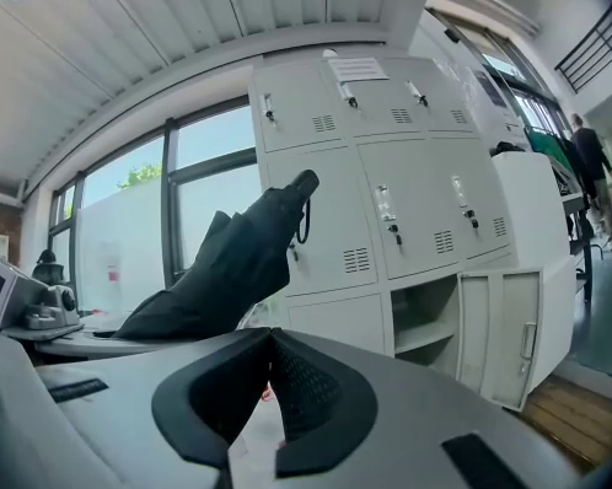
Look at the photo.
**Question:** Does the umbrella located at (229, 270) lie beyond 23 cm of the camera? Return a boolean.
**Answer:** False

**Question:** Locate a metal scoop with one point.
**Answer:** I can't find the metal scoop in this picture.

